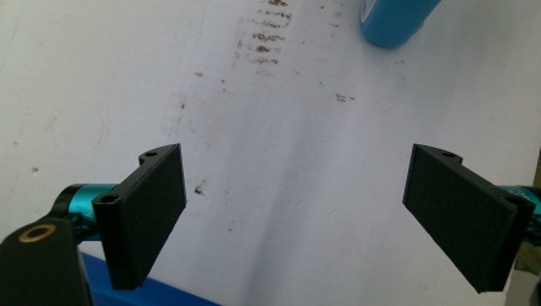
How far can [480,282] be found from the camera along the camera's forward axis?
0.234 feet

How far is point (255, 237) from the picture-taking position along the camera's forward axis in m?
0.232

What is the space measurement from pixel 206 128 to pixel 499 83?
247 mm

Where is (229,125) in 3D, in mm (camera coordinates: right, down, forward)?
(-36, -24, 241)

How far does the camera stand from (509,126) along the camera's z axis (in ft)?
0.729

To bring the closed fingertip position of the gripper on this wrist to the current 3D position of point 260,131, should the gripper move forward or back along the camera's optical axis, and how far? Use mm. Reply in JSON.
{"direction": "forward", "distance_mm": 125}

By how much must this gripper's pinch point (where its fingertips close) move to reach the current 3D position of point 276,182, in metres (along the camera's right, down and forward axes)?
(-0.005, 0.018, 0.121)

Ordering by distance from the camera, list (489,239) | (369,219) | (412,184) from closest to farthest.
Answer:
(489,239), (412,184), (369,219)

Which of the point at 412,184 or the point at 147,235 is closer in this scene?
the point at 147,235

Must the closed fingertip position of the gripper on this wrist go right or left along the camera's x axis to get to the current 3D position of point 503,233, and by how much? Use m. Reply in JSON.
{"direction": "right", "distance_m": 0.045}

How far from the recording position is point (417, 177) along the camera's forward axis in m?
0.099

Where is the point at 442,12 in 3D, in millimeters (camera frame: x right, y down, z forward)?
(145, -120, 233)

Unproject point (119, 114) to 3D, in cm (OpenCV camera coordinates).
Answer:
(-13.7, -3.5, 25.0)

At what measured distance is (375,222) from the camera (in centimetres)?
22.5

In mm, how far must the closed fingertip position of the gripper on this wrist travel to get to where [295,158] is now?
121

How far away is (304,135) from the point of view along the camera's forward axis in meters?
0.235

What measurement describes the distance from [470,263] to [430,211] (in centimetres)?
2.0

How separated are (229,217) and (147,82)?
14.2 cm

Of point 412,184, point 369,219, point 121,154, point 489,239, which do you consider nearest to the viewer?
point 489,239

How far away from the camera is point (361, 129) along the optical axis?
0.232 m

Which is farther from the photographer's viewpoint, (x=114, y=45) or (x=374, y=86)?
(x=114, y=45)

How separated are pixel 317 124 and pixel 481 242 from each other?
6.77 inches

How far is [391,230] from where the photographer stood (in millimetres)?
224

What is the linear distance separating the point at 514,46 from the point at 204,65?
26.1cm

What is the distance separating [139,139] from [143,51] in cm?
8.1

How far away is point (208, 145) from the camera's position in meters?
0.241
